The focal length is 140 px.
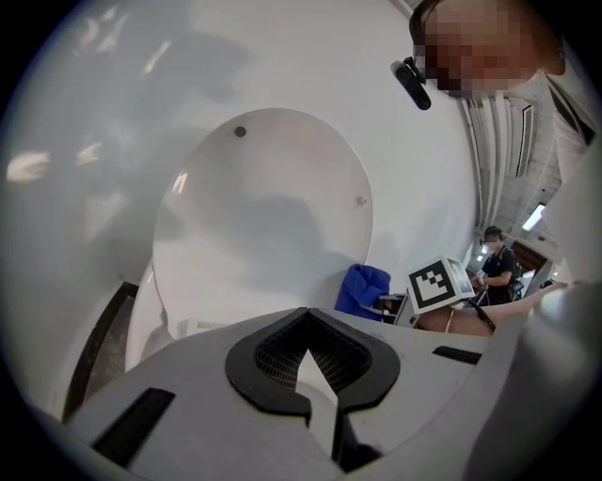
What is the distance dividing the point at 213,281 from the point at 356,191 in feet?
1.042

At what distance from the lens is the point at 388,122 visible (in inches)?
21.65

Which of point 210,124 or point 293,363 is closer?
point 293,363

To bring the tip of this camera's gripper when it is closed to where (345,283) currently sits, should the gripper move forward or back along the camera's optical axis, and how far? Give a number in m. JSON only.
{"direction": "forward", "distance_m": 0.167}

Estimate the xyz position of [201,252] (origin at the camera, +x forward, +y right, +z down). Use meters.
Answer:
(0.191, -0.160, 0.020)

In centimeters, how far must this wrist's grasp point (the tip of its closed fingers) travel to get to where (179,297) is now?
20.5

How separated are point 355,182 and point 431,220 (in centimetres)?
133.8

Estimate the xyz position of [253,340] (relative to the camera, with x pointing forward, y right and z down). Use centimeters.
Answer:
(6.0, -2.6, 5.1)

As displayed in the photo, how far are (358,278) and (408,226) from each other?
3.186ft

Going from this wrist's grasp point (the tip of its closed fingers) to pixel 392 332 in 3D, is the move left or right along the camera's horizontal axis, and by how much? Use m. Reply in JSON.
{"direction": "right", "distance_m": 0.045}

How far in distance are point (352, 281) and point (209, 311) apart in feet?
0.865

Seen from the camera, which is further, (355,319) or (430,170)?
(430,170)

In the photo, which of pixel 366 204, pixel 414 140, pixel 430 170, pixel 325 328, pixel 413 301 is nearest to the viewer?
pixel 325 328

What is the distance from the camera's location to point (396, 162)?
0.666 metres

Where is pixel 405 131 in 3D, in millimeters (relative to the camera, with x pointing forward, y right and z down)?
(605, 594, -641)

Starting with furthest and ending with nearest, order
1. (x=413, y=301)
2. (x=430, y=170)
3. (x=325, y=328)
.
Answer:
(x=430, y=170) > (x=413, y=301) > (x=325, y=328)

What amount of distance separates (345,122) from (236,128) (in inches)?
21.50

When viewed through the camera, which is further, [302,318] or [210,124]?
[210,124]

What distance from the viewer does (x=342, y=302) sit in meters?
0.272

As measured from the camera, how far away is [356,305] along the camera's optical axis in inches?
10.15

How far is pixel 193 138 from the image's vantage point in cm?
33.4

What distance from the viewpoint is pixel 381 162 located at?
63.0 cm

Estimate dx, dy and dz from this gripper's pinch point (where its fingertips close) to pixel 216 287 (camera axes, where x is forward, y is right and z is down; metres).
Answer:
(0.097, -0.154, 0.025)

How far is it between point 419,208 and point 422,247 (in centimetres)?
49.2

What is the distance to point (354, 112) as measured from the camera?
0.478 meters

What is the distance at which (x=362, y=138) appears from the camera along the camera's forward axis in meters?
0.543

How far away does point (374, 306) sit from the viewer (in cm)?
21.8
